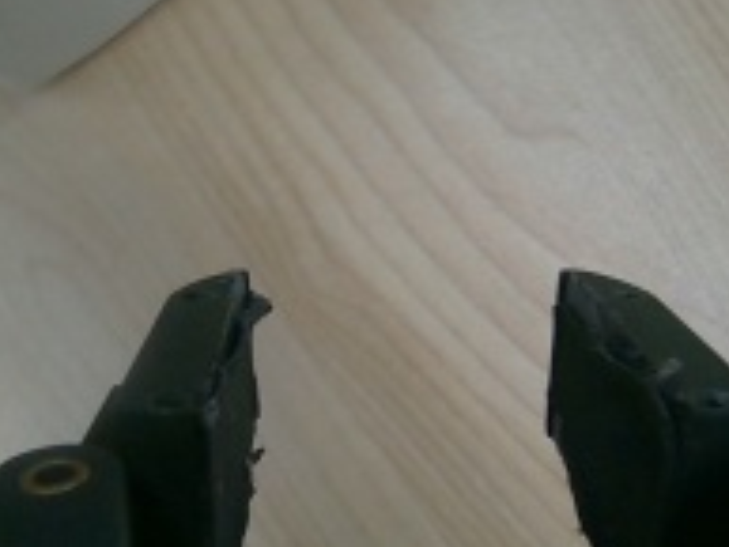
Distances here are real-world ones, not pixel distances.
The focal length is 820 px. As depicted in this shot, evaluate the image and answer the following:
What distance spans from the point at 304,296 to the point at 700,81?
0.11 m

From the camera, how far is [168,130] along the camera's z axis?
0.21 m

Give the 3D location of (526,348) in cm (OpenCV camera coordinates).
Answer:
(4.0, 1.9, 20.4)

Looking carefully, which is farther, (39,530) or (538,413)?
(538,413)

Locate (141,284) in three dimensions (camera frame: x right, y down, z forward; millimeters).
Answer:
(-57, 3, 208)

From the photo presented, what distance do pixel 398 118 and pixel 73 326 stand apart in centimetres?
9.8

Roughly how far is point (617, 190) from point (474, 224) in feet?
0.12

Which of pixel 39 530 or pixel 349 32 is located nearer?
pixel 39 530

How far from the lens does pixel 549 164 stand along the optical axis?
0.663 feet

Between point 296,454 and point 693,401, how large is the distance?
0.482 ft

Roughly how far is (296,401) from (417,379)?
1.22 inches

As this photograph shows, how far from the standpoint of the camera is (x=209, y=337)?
86 mm

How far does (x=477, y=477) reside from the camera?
206 mm

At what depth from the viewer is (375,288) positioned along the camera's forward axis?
205mm

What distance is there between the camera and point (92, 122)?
0.21 meters

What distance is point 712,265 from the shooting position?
20.1cm

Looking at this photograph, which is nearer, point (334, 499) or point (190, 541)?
point (190, 541)

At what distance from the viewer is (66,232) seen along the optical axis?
0.21m

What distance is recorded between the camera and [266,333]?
0.678 feet

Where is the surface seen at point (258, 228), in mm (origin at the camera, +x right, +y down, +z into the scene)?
(-27, -11, 206)

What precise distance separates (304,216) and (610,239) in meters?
0.07
